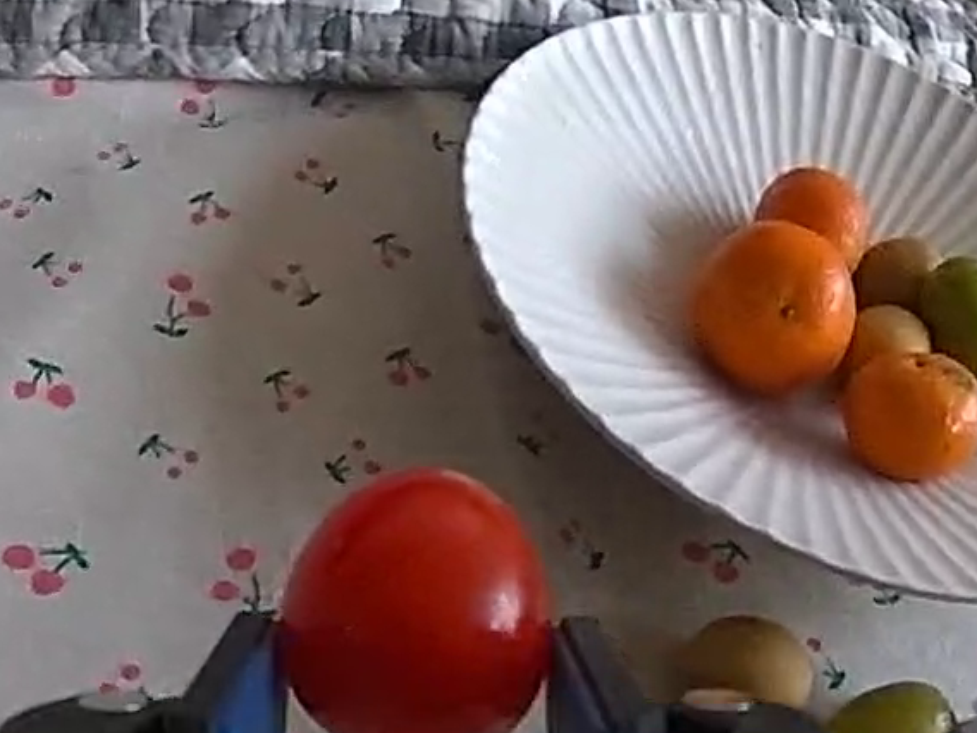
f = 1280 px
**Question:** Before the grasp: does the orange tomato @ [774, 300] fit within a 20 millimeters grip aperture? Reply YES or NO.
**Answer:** NO

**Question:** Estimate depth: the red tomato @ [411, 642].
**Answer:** I'd say 140 millimeters.

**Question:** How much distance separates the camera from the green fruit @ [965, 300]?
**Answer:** It's 323 millimeters away.

